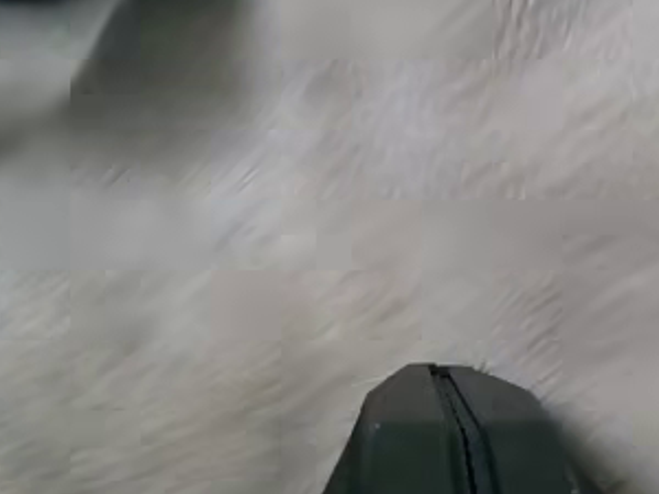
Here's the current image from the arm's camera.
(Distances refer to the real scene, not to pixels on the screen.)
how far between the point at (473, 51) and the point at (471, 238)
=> Close to 2.6 centimetres.
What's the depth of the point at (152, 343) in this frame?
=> Roughly 10.1 centimetres from the viewpoint.
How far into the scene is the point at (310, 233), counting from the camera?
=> Somewhere near 11.1 centimetres.
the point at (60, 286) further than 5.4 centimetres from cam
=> yes
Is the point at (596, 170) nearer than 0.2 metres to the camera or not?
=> yes
